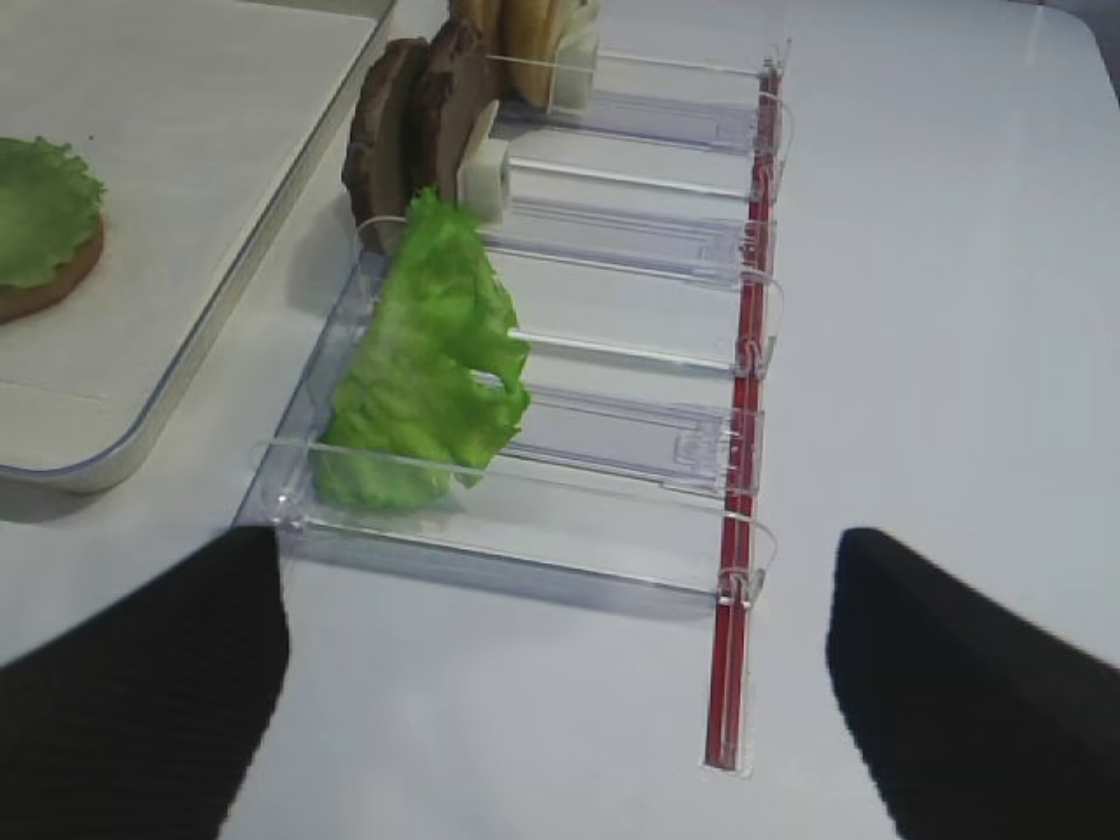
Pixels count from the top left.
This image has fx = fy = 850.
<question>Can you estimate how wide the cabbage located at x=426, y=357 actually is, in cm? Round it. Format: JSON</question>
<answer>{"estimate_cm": 7}</answer>
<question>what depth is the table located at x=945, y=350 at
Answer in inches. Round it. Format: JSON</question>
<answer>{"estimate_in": 15}</answer>
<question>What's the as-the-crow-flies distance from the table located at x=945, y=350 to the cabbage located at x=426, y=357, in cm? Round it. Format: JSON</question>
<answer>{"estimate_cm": 24}</answer>
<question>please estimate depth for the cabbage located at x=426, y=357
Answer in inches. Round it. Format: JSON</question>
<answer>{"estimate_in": 11}</answer>
